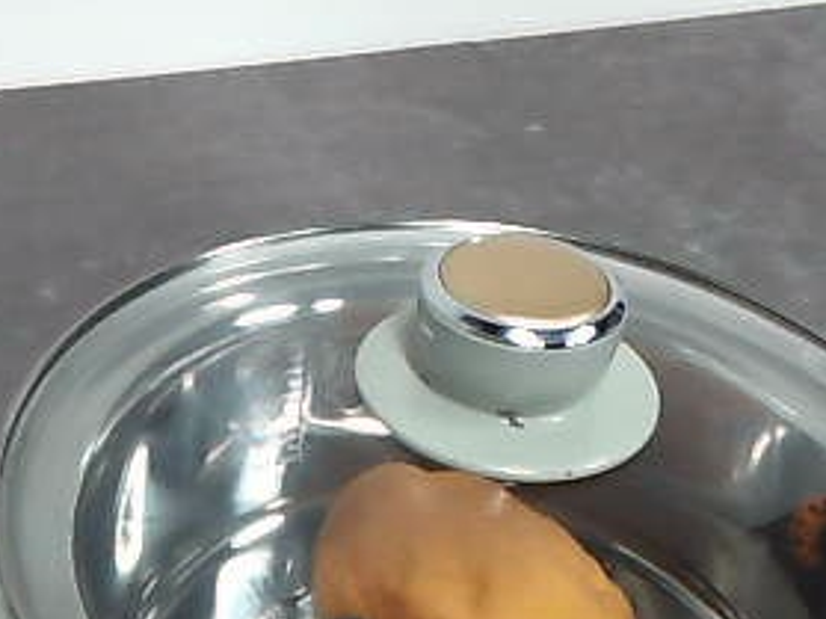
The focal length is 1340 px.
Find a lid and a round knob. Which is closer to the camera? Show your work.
Lid: at (800, 540), depth: about 37.0 cm
Round knob: at (519, 321), depth: about 28.4 cm
Depths: 28.4 < 37.0
Closer: round knob
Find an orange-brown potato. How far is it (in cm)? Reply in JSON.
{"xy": [472, 584], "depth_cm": 31.5}
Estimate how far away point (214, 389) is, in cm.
39.1
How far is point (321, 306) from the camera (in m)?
0.403
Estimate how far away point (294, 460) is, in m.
0.418
